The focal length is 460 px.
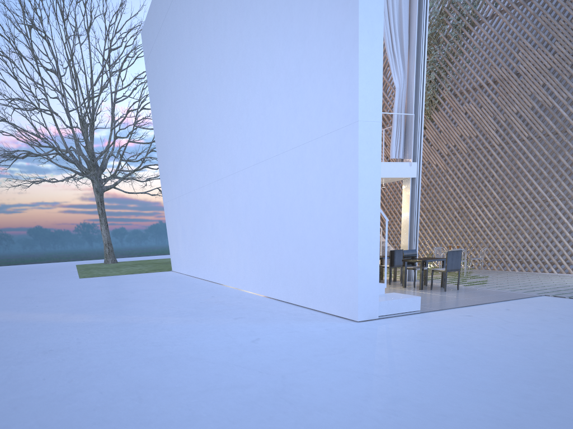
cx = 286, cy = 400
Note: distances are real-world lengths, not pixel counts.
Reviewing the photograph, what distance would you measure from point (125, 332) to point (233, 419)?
2247 millimetres

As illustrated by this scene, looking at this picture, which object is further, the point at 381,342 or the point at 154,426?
the point at 381,342

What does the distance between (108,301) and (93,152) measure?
11053 millimetres

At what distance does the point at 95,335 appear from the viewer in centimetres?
368

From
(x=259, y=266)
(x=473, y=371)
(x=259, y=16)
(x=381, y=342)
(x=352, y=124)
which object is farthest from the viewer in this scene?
(x=259, y=266)

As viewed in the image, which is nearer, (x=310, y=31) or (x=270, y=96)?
(x=310, y=31)

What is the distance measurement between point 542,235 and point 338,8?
428 centimetres

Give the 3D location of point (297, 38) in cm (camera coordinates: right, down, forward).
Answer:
(9, -288, 366)

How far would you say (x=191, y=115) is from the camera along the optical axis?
22.0 feet

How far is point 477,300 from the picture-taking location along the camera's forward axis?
4.29 m

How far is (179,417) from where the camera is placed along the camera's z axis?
1914 millimetres

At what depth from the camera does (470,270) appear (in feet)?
22.9

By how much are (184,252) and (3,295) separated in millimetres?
3172

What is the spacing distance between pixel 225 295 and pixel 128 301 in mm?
1164

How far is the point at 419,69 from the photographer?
5.19 meters

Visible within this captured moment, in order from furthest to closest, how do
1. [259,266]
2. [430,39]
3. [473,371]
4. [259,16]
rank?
[430,39] > [259,266] > [259,16] > [473,371]

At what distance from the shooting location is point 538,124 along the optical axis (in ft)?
19.2

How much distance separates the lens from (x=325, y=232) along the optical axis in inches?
150

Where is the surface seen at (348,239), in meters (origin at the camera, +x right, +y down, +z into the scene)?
(0.48, -1.22, 3.53)

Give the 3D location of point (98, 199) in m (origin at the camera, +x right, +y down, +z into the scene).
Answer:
(-5.88, -6.25, 14.38)

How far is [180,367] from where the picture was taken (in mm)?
2651

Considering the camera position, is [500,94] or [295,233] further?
[500,94]

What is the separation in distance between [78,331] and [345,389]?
8.93 ft
